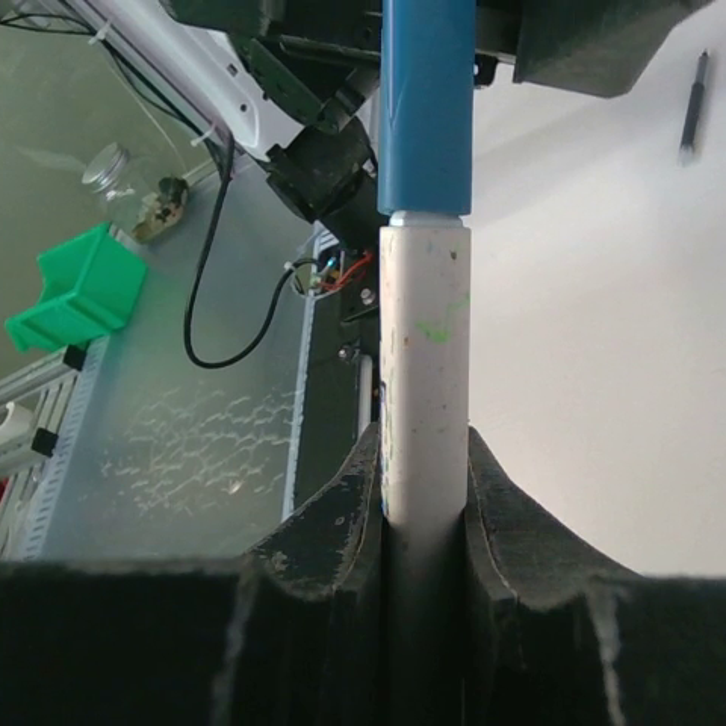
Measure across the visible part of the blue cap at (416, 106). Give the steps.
Actual size: about 1.1 cm
Opposite edges: (380, 105), (472, 108)
Apparent size = sqrt((472 - 380)^2 + (108 - 105)^2) = 92 px
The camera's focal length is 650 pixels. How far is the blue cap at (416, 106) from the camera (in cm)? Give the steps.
Distance from the camera = focal length * actual size / apparent size = 650 * 1.1 / 92 = 7.8 cm
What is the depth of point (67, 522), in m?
0.667
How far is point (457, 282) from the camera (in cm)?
8.3
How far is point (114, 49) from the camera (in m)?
0.771
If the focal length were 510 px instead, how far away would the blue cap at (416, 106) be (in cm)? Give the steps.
Distance from the camera = focal length * actual size / apparent size = 510 * 1.1 / 92 = 6.1 cm
